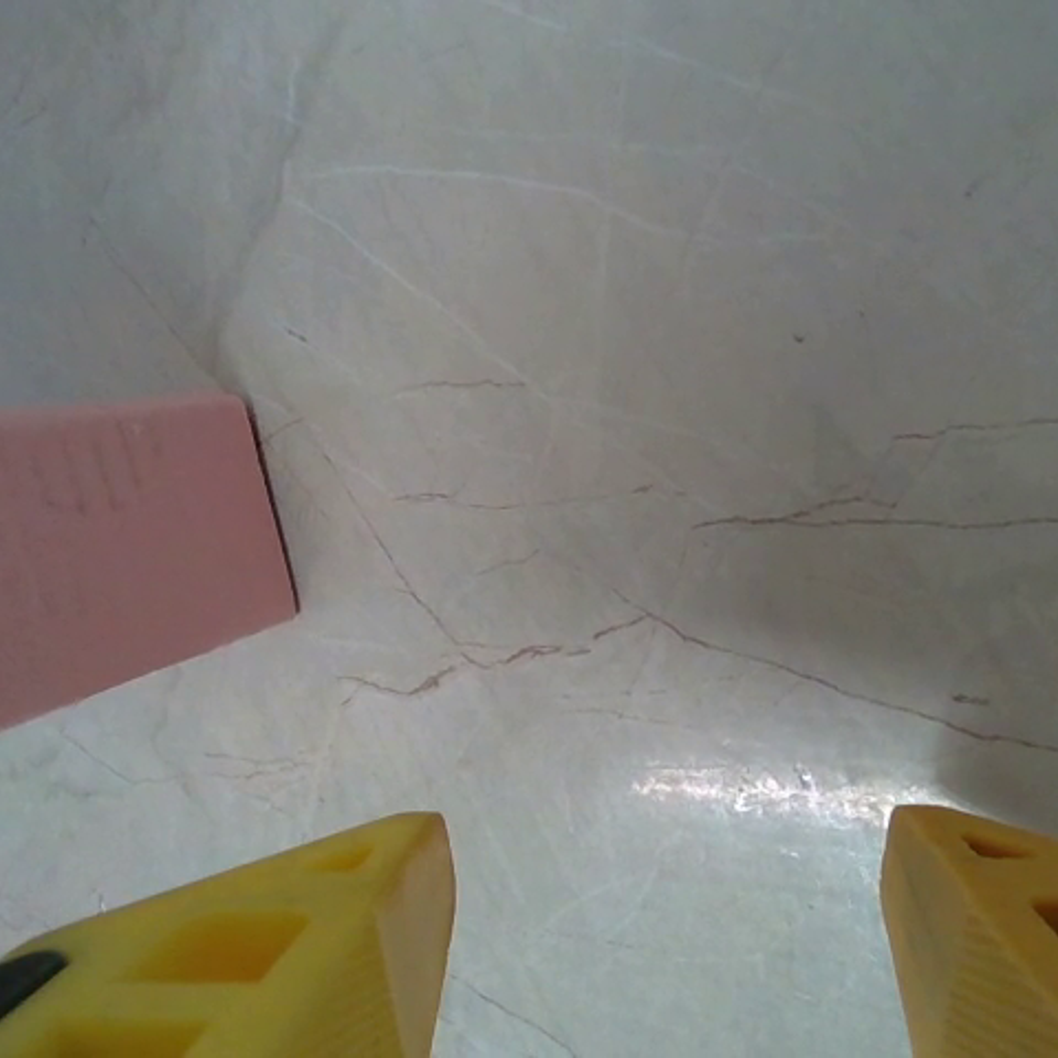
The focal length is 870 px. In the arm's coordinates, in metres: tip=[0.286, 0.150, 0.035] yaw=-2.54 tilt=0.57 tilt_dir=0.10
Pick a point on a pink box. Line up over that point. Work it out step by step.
Pink box: at (120, 552)
Spot straight below the gripper: (757, 765)
Error right in the picture ≈ -0.093 m
Error up in the picture ≈ 0.025 m
Picture right, in the arm's axes = (cos(yaw), sin(yaw)) = (cos(-2.54), sin(-2.54)) = (-0.824, -0.566)
Picture up, in the arm's axes = (-sin(yaw), cos(yaw)) = (0.566, -0.824)
Move = error right × picture right + error up × picture up = -0.093 × (-0.824, -0.566) + 0.025 × (0.566, -0.824) = (0.091, 0.032) m
Target = tip + move = (0.286, 0.150) + (0.091, 0.032) = (0.377, 0.182) m
Length of the move = √(0.091² + 0.032²) = 0.096 m
Lined up before moving (within 0.02 m)? 0.096 ≥ 0.02, so no
